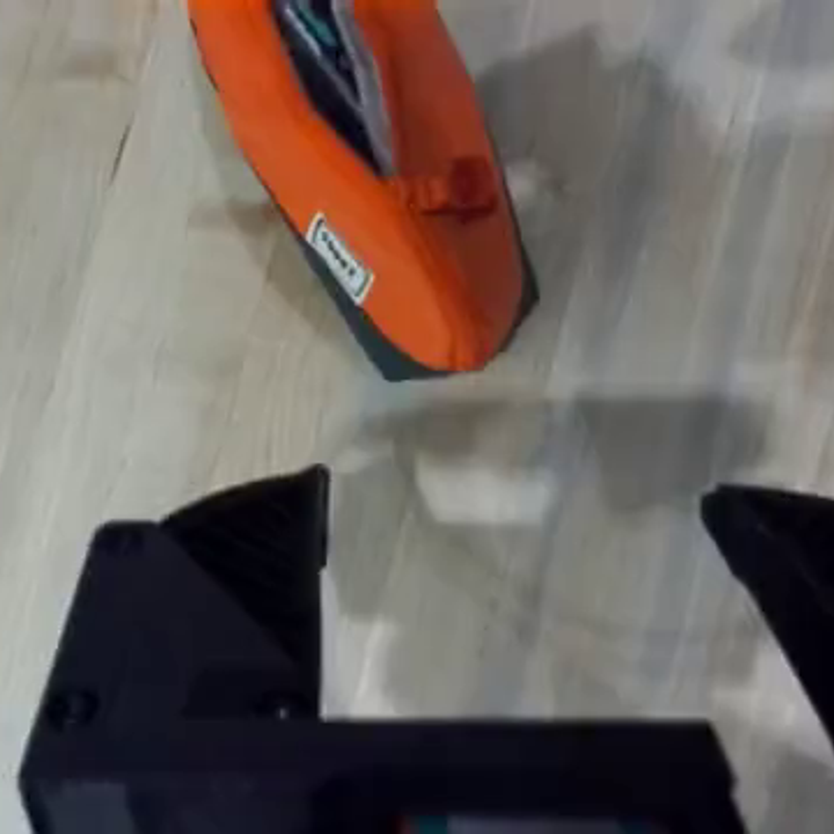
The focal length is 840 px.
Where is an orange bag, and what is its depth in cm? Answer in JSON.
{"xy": [339, 77], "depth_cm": 29.8}
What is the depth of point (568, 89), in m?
0.37
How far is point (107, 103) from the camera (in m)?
0.42
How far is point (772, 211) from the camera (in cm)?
35.0
